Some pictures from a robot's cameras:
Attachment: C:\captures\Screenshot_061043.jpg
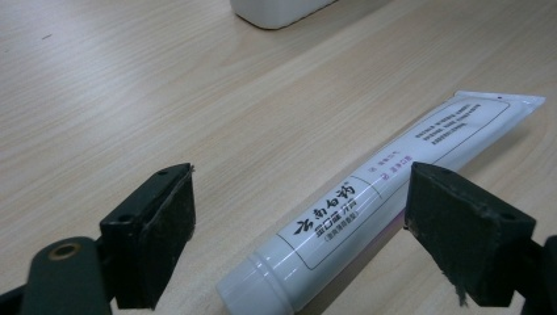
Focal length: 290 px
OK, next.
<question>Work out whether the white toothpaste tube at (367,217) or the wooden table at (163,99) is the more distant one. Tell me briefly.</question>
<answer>The wooden table.</answer>
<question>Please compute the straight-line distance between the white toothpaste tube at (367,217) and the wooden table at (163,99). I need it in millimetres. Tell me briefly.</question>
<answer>I get 159mm.</answer>
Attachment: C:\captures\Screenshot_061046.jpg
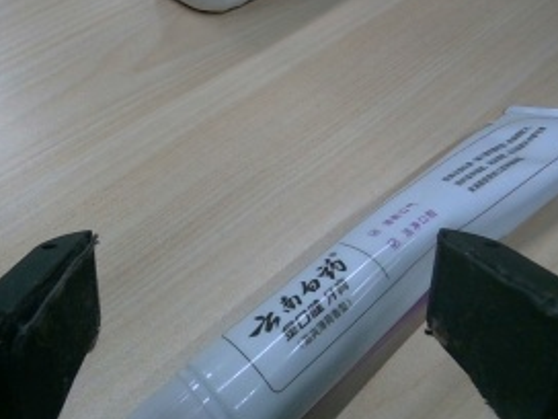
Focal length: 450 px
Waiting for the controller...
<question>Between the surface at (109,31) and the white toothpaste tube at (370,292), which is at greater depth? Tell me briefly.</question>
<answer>It's the surface at (109,31).</answer>
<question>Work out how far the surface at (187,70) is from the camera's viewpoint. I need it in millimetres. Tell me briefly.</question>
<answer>It's about 217mm away.</answer>
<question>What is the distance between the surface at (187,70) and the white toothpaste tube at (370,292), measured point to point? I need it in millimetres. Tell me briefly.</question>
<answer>Approximately 148mm.</answer>
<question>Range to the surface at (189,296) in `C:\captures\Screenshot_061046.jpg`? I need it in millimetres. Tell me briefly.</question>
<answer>That's 145mm.</answer>
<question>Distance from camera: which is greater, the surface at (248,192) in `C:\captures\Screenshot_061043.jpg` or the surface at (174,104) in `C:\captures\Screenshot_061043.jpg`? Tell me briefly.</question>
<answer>The surface at (174,104) in `C:\captures\Screenshot_061043.jpg`.</answer>
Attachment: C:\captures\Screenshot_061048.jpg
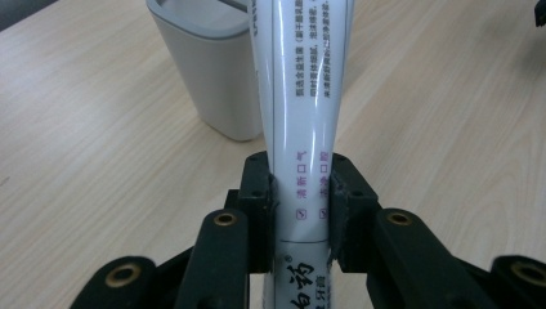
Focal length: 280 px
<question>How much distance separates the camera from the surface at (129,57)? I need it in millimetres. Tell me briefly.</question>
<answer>308mm.</answer>
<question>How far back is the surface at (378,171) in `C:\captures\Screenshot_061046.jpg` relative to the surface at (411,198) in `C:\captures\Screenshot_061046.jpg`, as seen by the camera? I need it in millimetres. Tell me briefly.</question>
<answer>Approximately 39mm.</answer>
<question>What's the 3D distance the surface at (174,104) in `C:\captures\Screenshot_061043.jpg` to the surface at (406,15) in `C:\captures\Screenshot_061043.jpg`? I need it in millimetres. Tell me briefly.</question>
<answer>~224mm</answer>
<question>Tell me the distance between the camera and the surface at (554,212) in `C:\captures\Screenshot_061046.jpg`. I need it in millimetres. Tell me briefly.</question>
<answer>Roughly 176mm from the viewpoint.</answer>
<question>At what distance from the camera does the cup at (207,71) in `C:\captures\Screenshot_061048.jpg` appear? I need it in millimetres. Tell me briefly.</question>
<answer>Around 179mm.</answer>
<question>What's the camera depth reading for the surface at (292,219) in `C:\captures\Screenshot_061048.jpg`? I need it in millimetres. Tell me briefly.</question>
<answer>76mm from the camera.</answer>
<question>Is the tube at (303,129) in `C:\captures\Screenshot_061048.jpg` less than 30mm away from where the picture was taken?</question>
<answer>no</answer>
